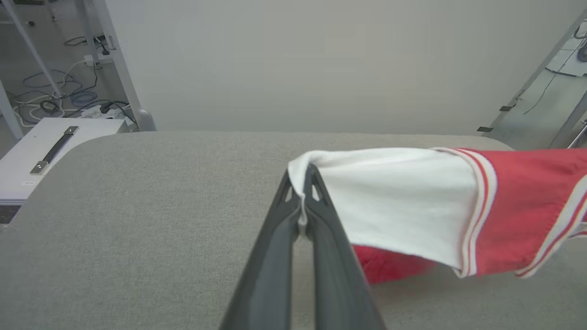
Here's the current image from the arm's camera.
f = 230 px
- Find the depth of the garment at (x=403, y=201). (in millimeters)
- Its depth is about 123 mm.
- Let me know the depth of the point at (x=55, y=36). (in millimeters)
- The camera is 1480 mm from the point at (x=55, y=36).
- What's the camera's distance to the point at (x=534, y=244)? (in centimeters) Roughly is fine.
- 15 cm.
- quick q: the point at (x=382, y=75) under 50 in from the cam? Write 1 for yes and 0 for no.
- 1
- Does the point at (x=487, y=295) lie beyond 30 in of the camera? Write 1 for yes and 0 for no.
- 0
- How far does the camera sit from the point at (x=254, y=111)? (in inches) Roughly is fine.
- The camera is 28 in from the point at (x=254, y=111).
